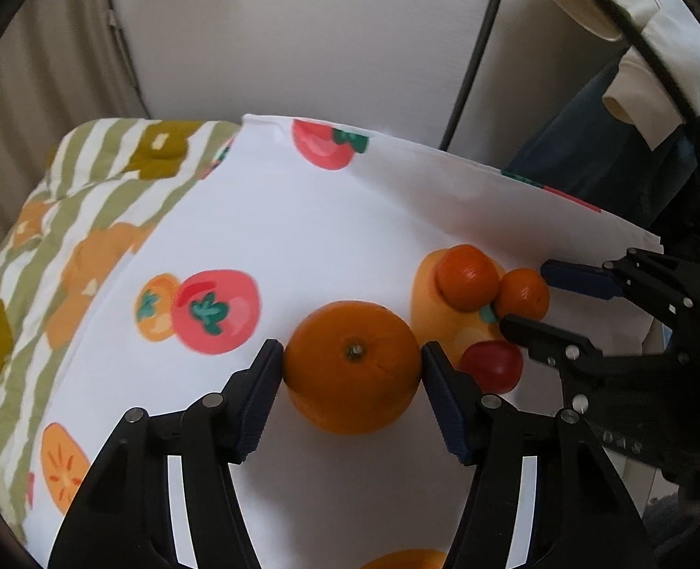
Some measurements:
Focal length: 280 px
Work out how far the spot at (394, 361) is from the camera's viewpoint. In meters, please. 0.099 m
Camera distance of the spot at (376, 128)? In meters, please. 0.627 m
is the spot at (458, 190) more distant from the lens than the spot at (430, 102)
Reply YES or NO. NO
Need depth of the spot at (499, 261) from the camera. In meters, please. 0.181 m
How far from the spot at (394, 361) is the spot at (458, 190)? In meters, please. 0.120 m
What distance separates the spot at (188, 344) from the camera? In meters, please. 0.146 m
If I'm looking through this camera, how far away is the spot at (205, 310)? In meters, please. 0.158 m
